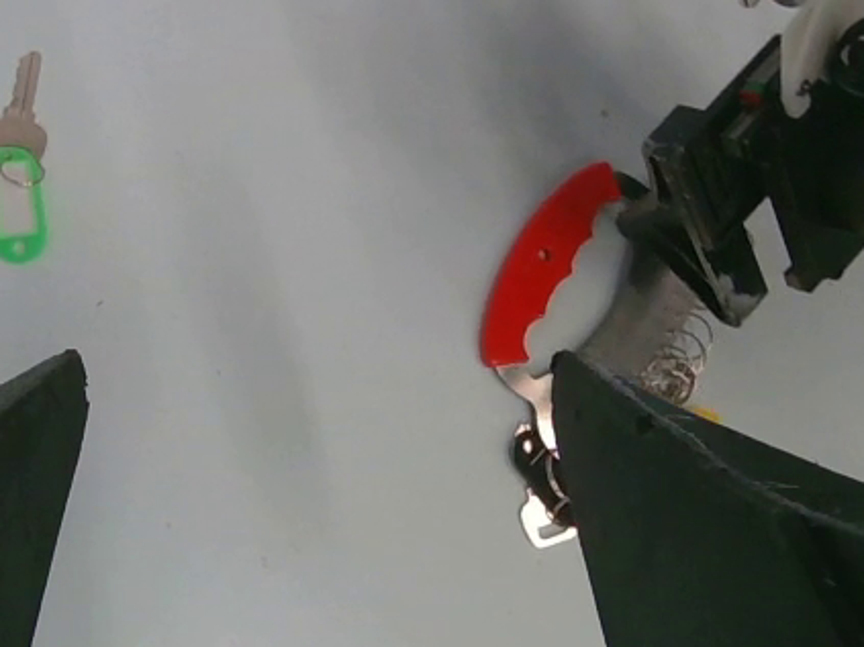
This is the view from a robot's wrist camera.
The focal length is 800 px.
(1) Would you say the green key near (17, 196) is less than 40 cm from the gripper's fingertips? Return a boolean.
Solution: True
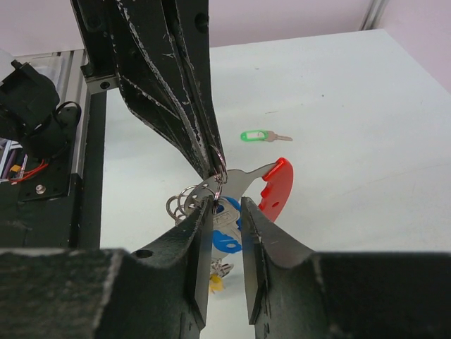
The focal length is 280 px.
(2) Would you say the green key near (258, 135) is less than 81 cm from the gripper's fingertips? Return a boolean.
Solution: True
